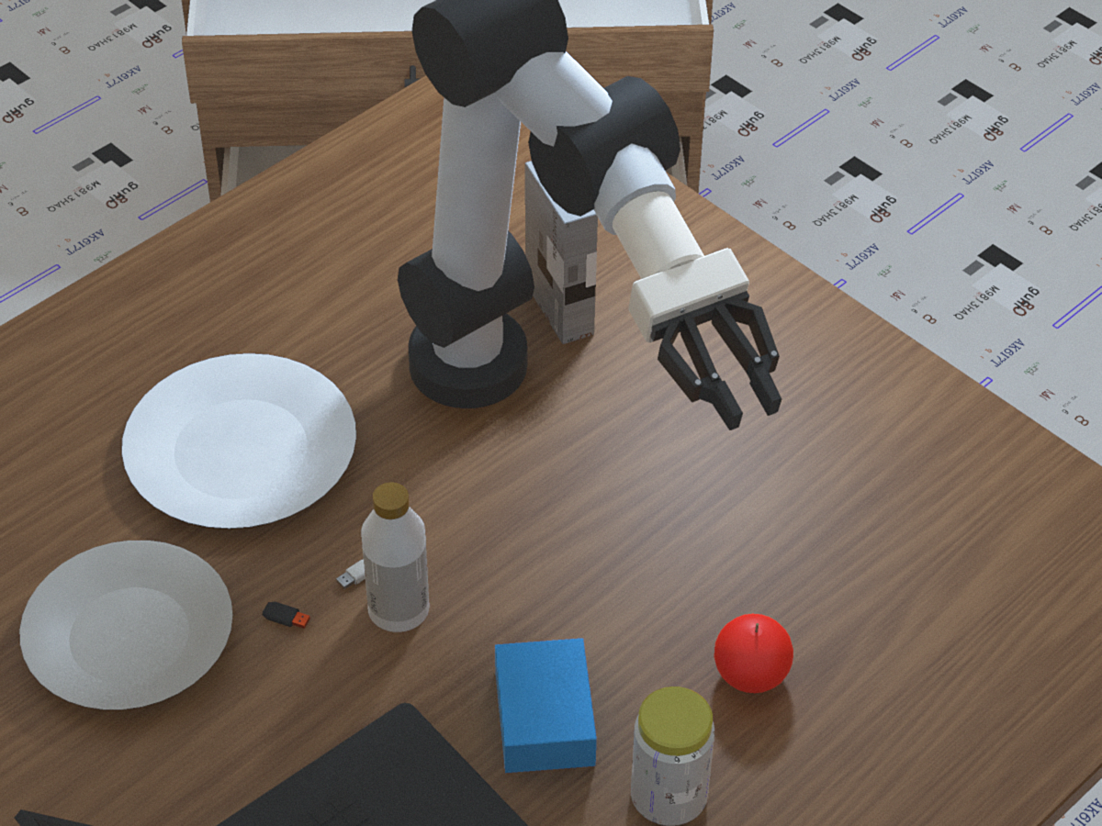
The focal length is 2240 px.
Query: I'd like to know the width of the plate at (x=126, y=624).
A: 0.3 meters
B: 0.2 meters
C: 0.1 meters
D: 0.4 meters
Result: B
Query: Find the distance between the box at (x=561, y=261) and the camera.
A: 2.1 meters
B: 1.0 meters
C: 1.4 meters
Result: A
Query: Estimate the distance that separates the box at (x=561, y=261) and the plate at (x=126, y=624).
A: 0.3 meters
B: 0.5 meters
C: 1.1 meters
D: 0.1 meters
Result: B
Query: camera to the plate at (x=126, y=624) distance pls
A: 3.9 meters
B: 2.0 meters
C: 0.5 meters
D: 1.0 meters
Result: B
